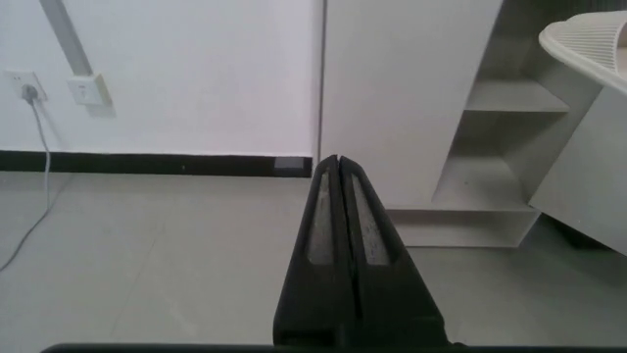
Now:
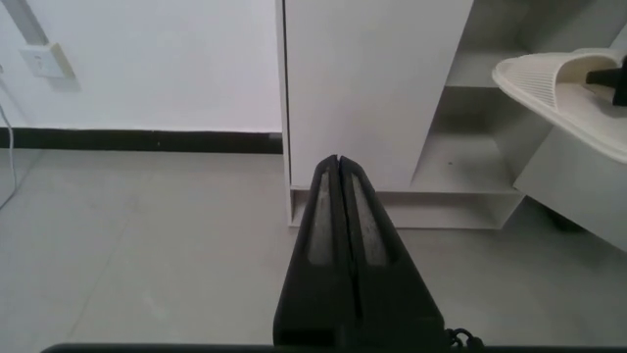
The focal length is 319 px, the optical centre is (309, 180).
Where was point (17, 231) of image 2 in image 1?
[49, 250]
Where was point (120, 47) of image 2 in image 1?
[158, 77]
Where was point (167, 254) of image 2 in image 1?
[195, 272]
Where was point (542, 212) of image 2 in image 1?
[556, 231]
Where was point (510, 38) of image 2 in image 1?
[517, 68]
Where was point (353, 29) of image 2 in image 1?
[384, 59]
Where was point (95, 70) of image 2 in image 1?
[132, 97]
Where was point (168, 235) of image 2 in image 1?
[196, 254]
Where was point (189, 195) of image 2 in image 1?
[215, 216]
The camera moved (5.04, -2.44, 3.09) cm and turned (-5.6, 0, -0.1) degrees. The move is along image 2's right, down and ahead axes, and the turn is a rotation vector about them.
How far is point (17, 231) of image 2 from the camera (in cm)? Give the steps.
Match in image 1: (49, 250)
Lens distortion: small
Corrected for the turn = (49, 250) rotated by (5.6, 0, 0.1) degrees = (53, 217)
Parallax in x = 53 − 17 = 36 px
Pixels from centre = 53 − 309 = -256 px
Depth = (focal length × move right − pixels from centre × move ahead) ÷ parallax = (319 × 5.04 − (-256) × 3.09) ÷ 36 = (1607.76 − (-791.04)) ÷ 36 = 2398.8 ÷ 36 = 66.6 cm
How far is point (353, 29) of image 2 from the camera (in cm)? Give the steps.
Match in image 1: (384, 59)
Lens distortion: small
Corrected for the turn = (384, 59) rotated by (5.6, 0, 0.1) degrees = (388, 22)
Parallax in x = 388 − 353 = 35 px
Pixels from centre = 388 − 309 = 79 px
Depth = (focal length × move right − pixels from centre × move ahead) ÷ parallax = (319 × 5.04 − 79 × 3.09) ÷ 35 = (1607.76 − 244.11) ÷ 35 = 1363.65 ÷ 35 = 39.0 cm
